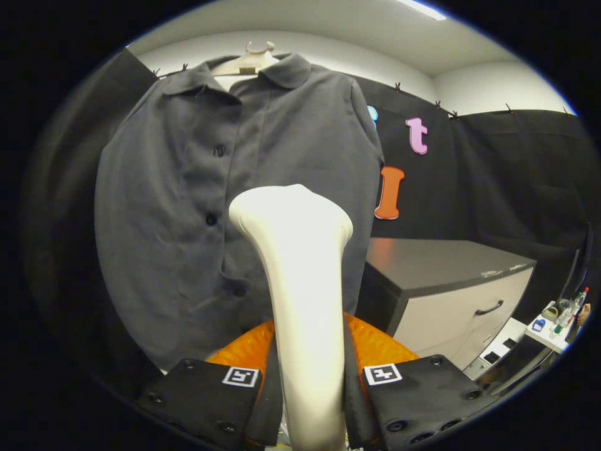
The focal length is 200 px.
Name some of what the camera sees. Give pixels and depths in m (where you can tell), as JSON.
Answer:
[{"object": "grey button-front shirt", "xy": [190, 207], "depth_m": 0.225}, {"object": "cream-white garment steamer", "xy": [302, 270], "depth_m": 0.107}, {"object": "small white table", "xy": [555, 339]}, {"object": "pale hanger", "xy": [249, 62]}, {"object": "low cabinet", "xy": [459, 294]}]

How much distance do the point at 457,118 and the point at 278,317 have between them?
6.381 feet

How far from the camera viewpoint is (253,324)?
0.236 meters

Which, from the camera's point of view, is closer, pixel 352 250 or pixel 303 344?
pixel 303 344

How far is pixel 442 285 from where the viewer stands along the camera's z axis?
0.202m

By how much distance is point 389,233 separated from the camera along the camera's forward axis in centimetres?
109.4

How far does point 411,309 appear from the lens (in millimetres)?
193

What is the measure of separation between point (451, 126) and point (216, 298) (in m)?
1.895

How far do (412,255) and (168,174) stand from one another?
1.431 ft

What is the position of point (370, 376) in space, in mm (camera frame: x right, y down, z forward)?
(27, 69, 56)

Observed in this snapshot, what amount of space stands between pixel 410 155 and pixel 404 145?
0.083 metres

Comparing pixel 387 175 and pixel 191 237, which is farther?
pixel 387 175

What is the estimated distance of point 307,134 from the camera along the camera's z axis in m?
0.248

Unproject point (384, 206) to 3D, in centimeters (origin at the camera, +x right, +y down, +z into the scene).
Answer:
(46.0, -12.5, 106.5)

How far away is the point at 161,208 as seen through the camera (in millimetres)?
215

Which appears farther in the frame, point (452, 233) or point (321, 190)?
point (452, 233)

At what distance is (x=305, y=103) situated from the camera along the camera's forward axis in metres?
0.247

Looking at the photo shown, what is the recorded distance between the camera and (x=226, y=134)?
228 mm
